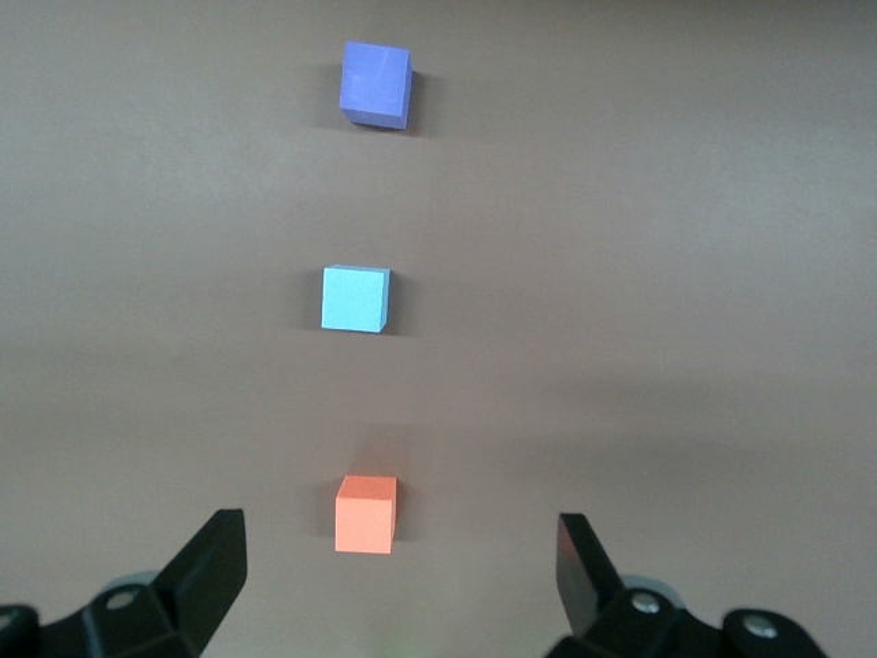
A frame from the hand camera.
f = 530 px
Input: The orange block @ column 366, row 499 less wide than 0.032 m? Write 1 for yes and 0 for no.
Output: 0
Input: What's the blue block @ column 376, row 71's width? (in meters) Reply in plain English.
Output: The breadth of the blue block @ column 376, row 71 is about 0.064 m.
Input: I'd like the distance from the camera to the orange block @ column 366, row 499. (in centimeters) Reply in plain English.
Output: The orange block @ column 366, row 499 is at a depth of 57.1 cm.
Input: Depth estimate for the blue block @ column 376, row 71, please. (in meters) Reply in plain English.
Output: The camera is separated from the blue block @ column 376, row 71 by 0.490 m.
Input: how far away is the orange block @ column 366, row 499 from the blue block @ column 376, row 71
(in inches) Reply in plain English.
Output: The distance of the blue block @ column 376, row 71 from the orange block @ column 366, row 499 is about 17.0 in.
